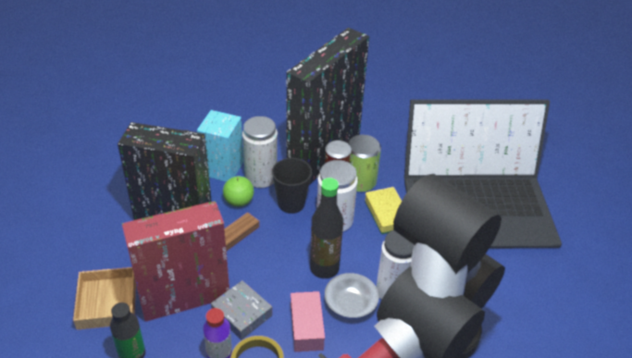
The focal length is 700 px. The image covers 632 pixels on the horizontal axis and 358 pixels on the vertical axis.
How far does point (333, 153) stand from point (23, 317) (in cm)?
67.0

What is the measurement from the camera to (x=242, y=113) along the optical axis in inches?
68.00

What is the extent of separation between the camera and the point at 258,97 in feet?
5.826

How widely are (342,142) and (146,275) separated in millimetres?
497

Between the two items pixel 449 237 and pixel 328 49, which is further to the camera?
pixel 328 49

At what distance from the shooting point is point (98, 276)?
132.9 centimetres

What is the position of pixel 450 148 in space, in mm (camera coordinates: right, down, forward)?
(295, -67, 1532)

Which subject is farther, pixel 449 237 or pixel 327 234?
pixel 327 234

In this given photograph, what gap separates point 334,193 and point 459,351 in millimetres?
365

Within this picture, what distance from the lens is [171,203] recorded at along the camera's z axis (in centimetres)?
138.9

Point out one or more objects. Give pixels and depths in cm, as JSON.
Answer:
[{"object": "bowl", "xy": [351, 295], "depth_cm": 133.1}, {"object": "sponge", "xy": [383, 207], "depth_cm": 146.8}, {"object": "box", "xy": [178, 259], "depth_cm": 119.5}]

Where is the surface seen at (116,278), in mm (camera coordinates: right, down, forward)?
(-387, 193, 1342)

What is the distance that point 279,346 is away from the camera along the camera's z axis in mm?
1222

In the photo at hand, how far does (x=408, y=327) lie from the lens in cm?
95.4

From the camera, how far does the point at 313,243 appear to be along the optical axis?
51.57 inches

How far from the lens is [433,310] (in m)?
0.943

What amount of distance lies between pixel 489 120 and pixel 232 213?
1.927 feet
